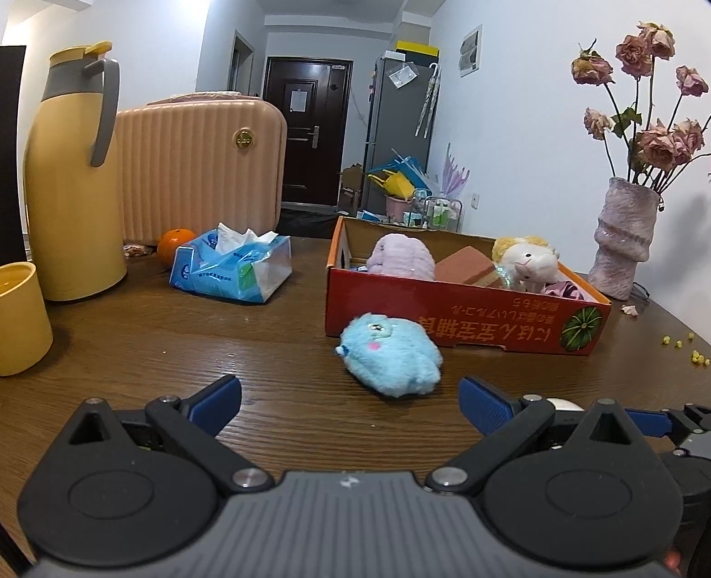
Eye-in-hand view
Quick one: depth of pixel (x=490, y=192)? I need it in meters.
roughly 1.679 m
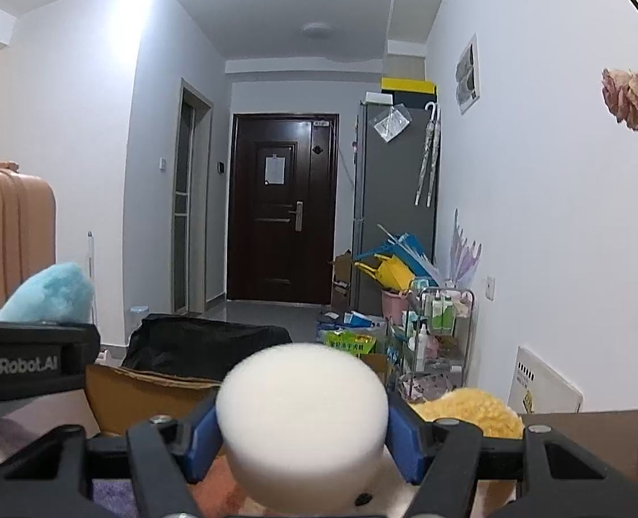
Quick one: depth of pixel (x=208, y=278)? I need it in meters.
roughly 4.263 m
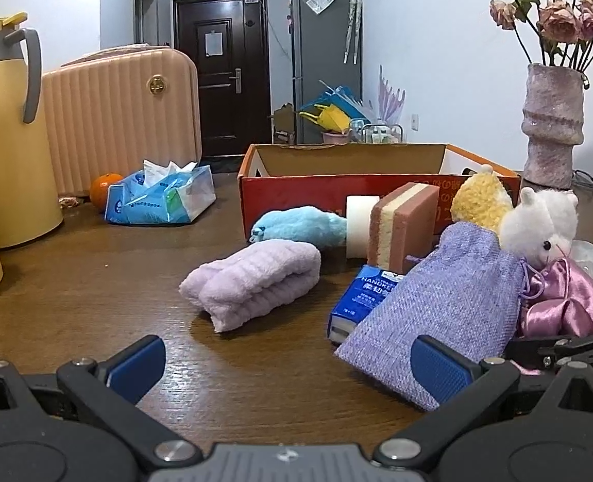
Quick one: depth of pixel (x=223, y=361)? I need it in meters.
roughly 0.241 m
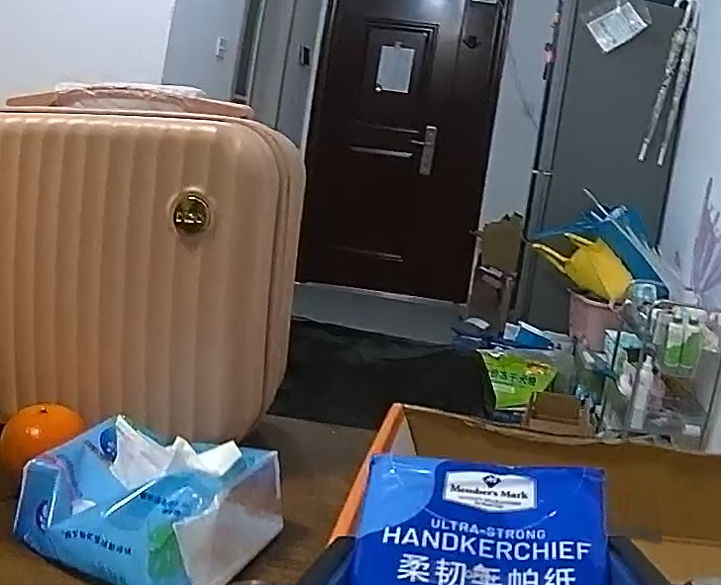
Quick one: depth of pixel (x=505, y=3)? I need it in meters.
roughly 4.459 m
